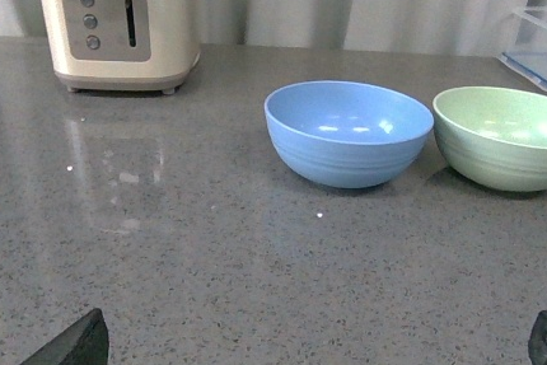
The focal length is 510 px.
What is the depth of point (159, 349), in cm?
26.2
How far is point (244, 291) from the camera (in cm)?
30.2
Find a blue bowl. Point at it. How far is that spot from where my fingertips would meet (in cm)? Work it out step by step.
Where the fingertips would meet: at (311, 329), depth: about 10.2 cm
Blue bowl: at (336, 144), depth: about 35.2 cm
Forward = object depth - fingertip depth = 35.2 - 10.2 = 25.0 cm
Right of the fingertips: about 3.9 cm
Down from the fingertips: about -7.5 cm
Straight-line distance = sqrt(forward^2 + right^2 + down^2) = sqrt(25.0^2 + 3.9^2 + (-7.5)^2) = 26.4 cm
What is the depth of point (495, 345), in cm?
27.4
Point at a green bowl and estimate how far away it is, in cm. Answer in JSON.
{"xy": [500, 150], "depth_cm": 37.1}
